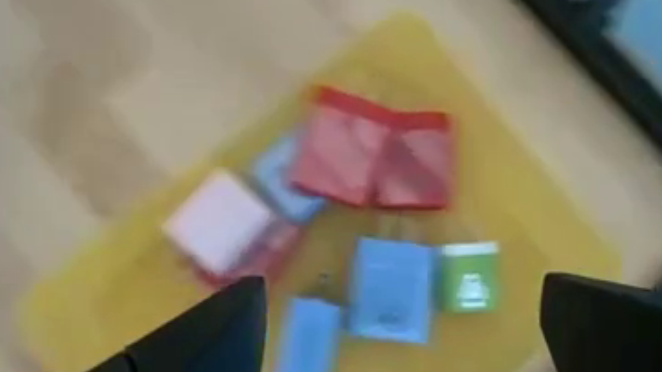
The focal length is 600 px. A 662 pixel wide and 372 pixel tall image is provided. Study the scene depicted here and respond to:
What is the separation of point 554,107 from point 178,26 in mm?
243

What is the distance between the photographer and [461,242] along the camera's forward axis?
36.2 centimetres

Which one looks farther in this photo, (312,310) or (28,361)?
(28,361)

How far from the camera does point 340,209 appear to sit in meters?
0.361

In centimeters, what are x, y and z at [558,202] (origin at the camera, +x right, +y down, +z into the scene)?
(14.2, 1.0, 36.7)

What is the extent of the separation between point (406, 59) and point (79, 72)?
202 millimetres

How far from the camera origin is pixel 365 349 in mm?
352

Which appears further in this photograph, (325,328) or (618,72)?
(618,72)

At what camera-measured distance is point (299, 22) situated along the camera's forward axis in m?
0.380

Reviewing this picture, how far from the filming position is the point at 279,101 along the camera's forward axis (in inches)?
14.69

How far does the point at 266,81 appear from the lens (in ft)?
1.230

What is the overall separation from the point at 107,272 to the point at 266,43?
0.170m

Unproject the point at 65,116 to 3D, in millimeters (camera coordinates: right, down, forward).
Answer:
(-162, -42, 370)

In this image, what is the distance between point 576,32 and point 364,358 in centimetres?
23.7

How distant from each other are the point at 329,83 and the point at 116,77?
131 millimetres

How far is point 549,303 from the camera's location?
0.337ft

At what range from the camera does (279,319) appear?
35.3cm

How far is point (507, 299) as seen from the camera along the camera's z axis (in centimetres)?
35.7

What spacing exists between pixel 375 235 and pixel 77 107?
19.8 cm

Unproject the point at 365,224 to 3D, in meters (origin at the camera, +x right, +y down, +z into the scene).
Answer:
(0.021, 0.023, 0.361)
